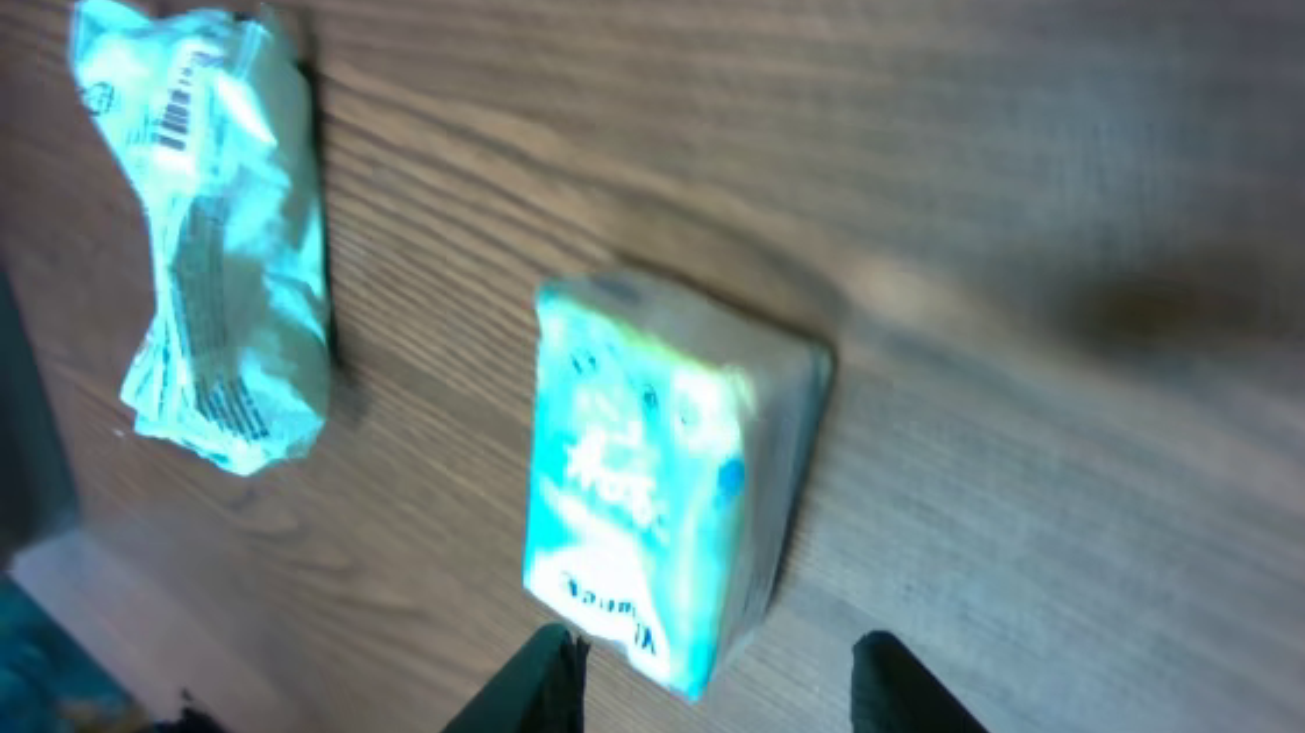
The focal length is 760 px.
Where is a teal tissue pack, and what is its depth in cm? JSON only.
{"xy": [680, 385], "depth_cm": 11.7}
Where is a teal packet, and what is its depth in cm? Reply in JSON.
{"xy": [194, 89], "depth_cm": 17.1}
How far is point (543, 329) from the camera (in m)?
0.129
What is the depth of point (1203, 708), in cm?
12.6
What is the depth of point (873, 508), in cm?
14.6
